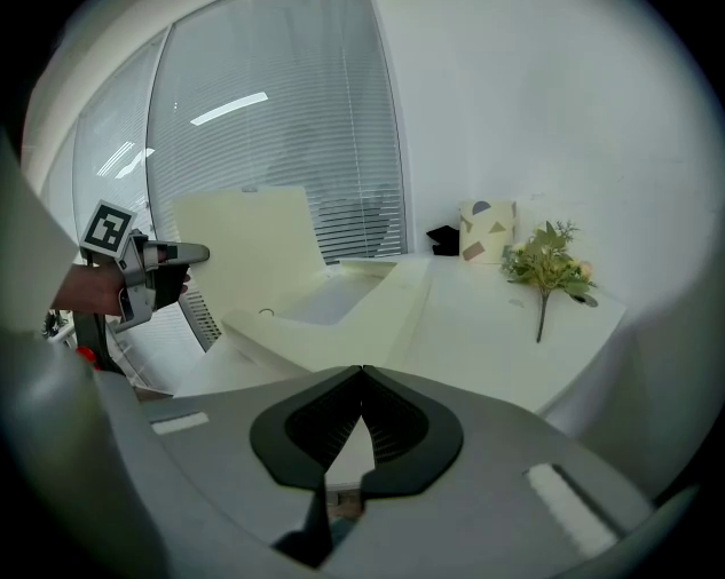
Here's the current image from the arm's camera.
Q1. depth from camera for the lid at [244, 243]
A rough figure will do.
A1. Maybe 26 centimeters.

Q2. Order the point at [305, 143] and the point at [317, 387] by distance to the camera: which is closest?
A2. The point at [317, 387] is nearer.

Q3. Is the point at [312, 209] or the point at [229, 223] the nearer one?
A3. Should be the point at [229, 223].

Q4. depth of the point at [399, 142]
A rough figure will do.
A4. Roughly 49 centimeters from the viewpoint.

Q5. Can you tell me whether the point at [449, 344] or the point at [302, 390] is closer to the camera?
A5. The point at [302, 390].

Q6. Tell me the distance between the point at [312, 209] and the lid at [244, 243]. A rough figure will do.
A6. Close to 38 centimeters.

